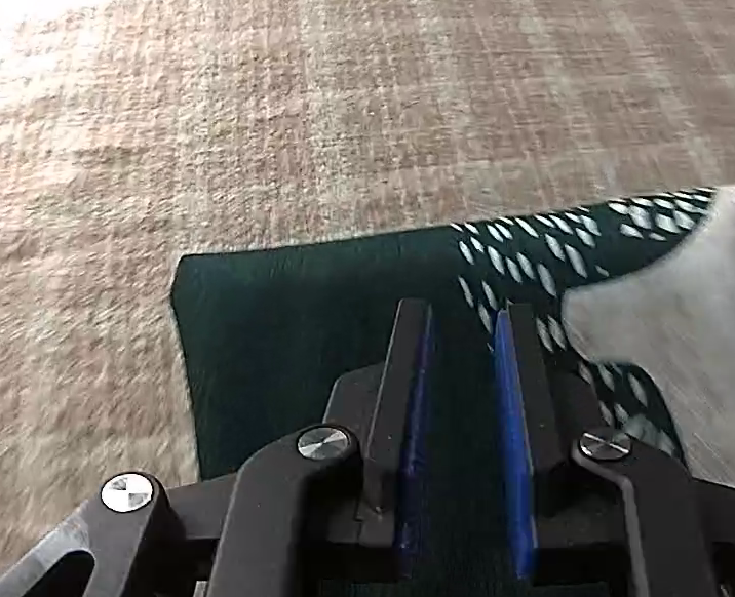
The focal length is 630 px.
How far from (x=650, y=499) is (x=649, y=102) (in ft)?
0.687

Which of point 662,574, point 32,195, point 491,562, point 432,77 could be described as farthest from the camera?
point 432,77

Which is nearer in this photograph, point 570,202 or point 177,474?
point 177,474

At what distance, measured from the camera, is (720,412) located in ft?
0.513

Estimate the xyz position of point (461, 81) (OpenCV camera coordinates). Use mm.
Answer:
(35, -82, 228)

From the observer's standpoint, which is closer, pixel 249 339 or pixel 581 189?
pixel 249 339

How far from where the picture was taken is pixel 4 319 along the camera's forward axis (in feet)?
0.562

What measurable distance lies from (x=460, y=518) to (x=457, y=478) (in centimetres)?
1.1

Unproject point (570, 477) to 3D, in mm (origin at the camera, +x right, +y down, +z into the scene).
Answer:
(27, 26, 82)

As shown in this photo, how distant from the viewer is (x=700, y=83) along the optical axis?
242 mm

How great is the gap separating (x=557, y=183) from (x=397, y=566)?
6.29 inches

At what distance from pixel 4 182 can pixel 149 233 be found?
0.205 feet

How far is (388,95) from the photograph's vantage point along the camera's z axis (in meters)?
0.221

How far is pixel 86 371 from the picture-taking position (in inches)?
6.58

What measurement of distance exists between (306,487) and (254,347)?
0.276 ft

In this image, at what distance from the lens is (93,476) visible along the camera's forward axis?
15.4cm

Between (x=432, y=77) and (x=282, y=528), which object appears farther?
(x=432, y=77)

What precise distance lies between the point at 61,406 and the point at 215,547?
0.105 metres

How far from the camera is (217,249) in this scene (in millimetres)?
187

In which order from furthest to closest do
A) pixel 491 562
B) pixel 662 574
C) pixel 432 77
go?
pixel 432 77
pixel 491 562
pixel 662 574

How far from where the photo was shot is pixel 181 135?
206mm

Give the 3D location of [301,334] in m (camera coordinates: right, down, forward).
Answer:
(-0.018, 0.010, 0.167)

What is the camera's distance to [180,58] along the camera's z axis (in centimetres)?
22.2
